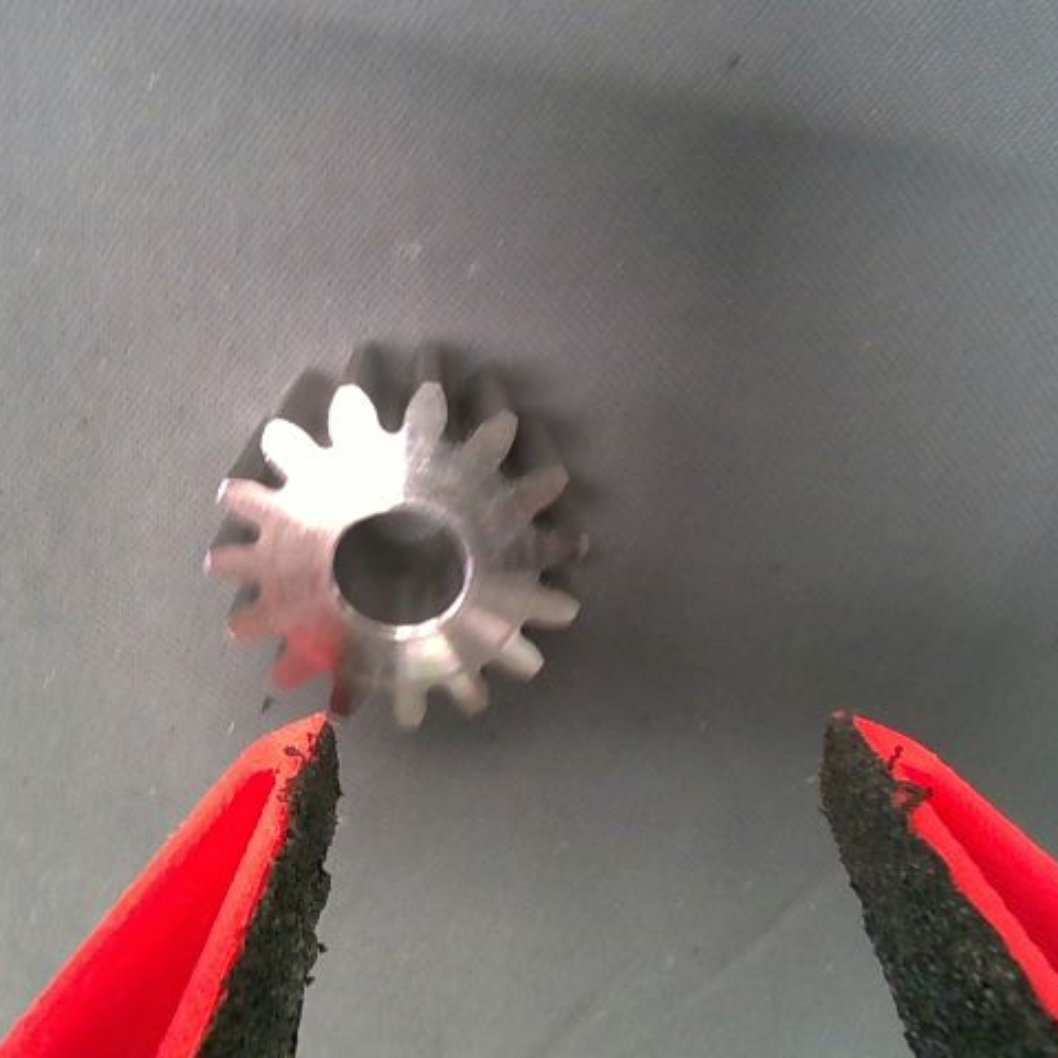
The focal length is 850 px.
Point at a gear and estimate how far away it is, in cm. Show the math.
Position in the image: (395, 560)
Opposite edges: (293, 421), (489, 665)
Apparent size = √((489 - 293)² + (665 - 421)²) = 313 px
True size ≈ 3.6 cm
Distance from the camera = focal length · true size / apparent size = 850 · 3.6 / 313 = 9.8 cm
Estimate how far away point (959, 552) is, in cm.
12.7
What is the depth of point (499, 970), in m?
0.15
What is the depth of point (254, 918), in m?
0.07
